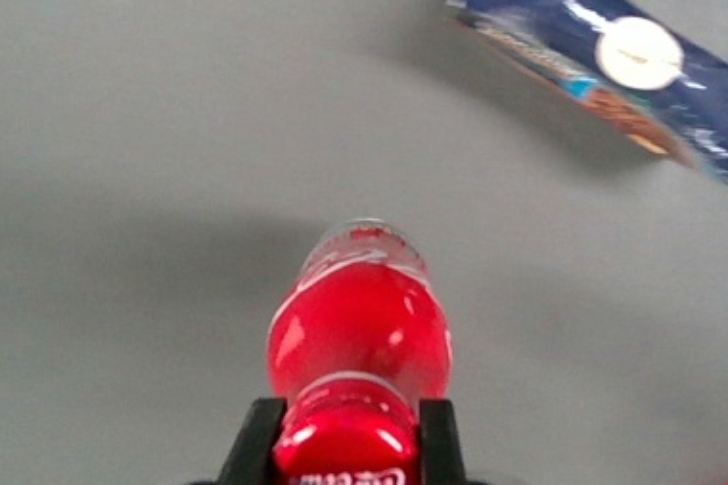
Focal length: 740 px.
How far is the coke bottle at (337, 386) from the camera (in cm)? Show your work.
Real size ≈ 4.3 cm
Endpoints: (273, 386), (445, 386)
Size in pixels = 445 - 273 = 172 px
Depth = focal length · real size / size in pixels = 740 · 4.3 / 172 = 18.5 cm
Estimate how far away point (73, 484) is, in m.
0.488
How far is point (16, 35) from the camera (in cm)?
44.6
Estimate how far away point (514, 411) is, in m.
0.466
